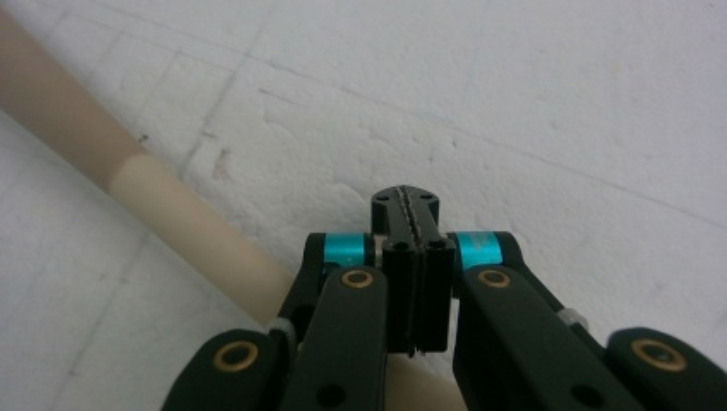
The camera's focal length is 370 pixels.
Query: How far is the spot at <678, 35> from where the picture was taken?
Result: 146 millimeters
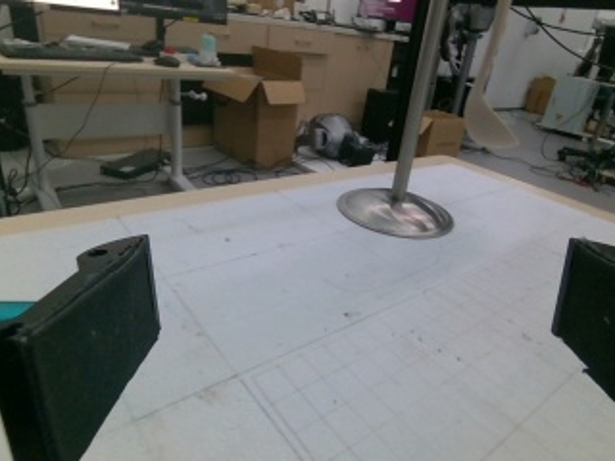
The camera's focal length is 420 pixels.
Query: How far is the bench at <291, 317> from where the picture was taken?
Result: 321 millimeters
